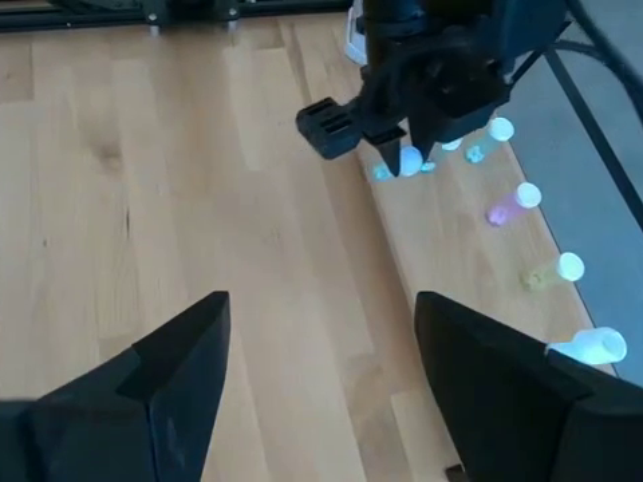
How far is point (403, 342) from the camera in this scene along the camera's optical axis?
0.49 metres

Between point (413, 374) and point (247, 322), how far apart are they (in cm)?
18.9

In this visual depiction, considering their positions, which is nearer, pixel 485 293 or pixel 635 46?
pixel 485 293

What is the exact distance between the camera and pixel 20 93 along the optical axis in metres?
0.49

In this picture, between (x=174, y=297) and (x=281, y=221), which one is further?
(x=281, y=221)

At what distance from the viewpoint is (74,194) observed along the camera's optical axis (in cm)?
46.5

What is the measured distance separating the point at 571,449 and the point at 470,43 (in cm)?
26.4

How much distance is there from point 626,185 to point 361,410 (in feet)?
6.03

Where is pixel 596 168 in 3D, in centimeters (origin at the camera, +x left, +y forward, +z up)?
(-109.1, 182.4, 29.2)

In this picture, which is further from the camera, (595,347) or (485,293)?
(485,293)

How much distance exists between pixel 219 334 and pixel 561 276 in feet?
1.44

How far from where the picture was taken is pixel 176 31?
574 mm

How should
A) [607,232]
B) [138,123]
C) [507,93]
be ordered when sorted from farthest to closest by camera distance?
[607,232] > [138,123] > [507,93]

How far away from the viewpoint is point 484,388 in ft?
0.26

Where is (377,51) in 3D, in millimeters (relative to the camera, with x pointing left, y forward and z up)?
(-39, 316, 137)

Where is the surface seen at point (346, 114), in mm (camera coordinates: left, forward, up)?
(-18, 340, 99)

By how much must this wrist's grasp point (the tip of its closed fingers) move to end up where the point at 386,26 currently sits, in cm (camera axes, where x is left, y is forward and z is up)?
(-4.4, 19.1, 16.5)

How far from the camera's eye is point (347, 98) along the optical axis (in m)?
0.60

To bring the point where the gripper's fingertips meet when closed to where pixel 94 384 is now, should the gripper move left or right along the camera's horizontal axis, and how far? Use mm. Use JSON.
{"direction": "left", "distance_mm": 32}

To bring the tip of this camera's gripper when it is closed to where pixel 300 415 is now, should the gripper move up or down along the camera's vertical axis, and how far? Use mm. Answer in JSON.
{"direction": "down", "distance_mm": 160}

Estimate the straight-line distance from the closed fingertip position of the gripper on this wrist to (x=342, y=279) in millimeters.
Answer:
395

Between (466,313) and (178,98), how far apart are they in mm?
532

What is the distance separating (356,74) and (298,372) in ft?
1.36

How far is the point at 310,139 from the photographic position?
0.34m

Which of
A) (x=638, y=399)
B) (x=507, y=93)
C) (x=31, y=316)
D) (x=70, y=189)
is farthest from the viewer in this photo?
(x=70, y=189)

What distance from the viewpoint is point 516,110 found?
1838 millimetres

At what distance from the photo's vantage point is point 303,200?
1.731 ft
